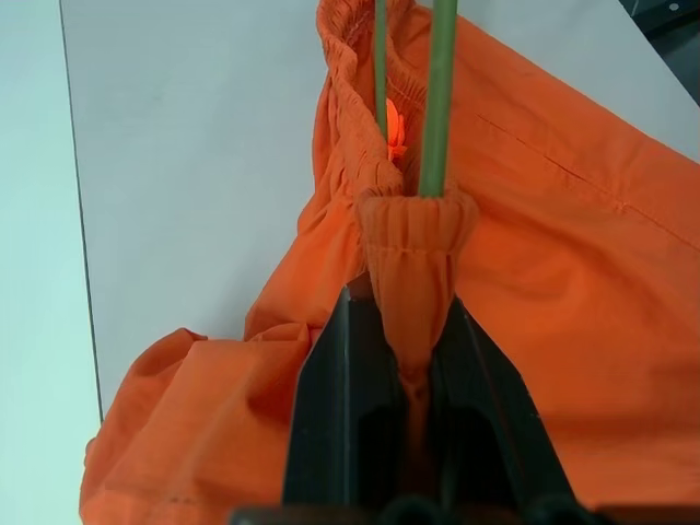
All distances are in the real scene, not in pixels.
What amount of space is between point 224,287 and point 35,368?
0.461ft

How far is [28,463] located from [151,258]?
0.143 m

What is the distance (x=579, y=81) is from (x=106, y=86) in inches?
12.97

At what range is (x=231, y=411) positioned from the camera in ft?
0.271

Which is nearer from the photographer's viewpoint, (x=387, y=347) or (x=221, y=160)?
(x=387, y=347)

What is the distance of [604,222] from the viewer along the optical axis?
19.6 centimetres

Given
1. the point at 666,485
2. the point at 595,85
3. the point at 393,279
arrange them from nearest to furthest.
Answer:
the point at 393,279 < the point at 666,485 < the point at 595,85

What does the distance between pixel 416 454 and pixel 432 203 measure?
0.037 meters

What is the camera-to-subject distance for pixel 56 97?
33.9cm

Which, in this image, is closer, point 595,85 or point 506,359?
point 506,359

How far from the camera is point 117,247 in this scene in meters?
0.287

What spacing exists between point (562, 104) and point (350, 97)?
152 mm

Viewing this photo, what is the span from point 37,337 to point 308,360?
29.8 centimetres

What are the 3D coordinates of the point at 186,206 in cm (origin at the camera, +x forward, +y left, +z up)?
(28.1, 10.5, 3.9)

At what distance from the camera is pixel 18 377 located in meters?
0.279

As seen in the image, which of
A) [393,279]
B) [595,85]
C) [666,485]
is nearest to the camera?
[393,279]

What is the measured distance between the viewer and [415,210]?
0.061 m

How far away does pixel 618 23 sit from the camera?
240mm

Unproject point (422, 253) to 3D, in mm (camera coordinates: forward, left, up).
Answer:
(62, -11, 2)

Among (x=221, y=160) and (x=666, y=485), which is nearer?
(x=666, y=485)

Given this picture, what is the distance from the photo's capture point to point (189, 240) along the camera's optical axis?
274 mm

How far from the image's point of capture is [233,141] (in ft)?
0.932

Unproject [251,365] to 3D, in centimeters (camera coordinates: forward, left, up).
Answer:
(9.2, 2.1, -2.2)
